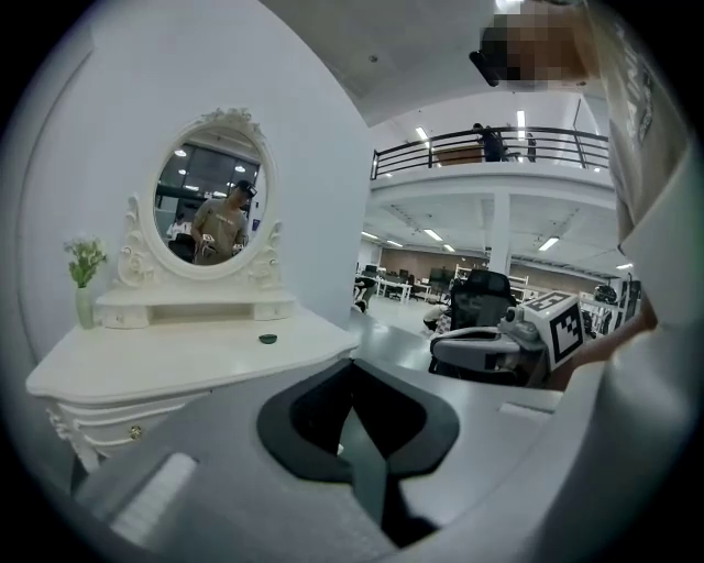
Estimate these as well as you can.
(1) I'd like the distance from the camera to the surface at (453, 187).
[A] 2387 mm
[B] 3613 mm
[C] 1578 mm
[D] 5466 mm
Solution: [A] 2387 mm
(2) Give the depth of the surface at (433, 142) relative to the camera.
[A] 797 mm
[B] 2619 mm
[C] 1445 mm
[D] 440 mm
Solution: [B] 2619 mm
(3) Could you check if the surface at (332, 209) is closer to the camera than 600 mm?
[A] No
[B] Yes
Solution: [A] No
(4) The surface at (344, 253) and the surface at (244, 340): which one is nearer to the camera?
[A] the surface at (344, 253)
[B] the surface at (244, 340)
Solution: [B] the surface at (244, 340)
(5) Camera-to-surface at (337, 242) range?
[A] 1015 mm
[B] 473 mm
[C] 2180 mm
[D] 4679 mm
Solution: [A] 1015 mm
